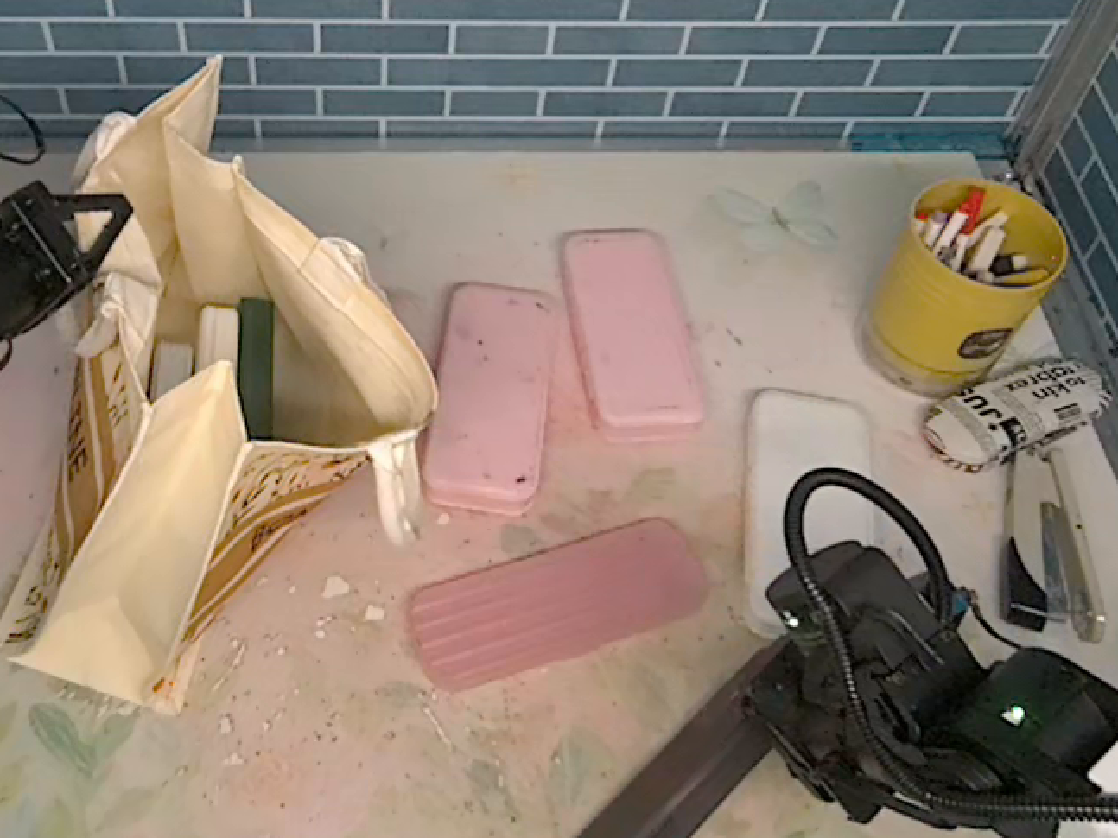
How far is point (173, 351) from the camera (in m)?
0.97
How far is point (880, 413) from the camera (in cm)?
104.1
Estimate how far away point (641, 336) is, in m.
1.07
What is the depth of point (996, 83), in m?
1.23
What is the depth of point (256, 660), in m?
0.91
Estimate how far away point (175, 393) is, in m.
0.71
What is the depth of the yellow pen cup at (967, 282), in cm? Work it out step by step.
True size ≈ 17.1 cm
Endpoints: (925, 383), (1009, 182)
Size in pixels = sqrt((1009 - 925)^2 + (383 - 182)^2) = 218 px
Focal length ≈ 1270 px
Distance = focal length * true size / size in pixels = 1270 * 17.1 / 218 = 99.6 cm
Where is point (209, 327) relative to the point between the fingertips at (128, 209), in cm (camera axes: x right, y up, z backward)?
3.4, -8.5, -15.0
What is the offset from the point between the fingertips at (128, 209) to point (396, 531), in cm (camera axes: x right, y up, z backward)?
17.5, -19.6, 7.2
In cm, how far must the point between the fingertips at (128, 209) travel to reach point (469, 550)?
37.1
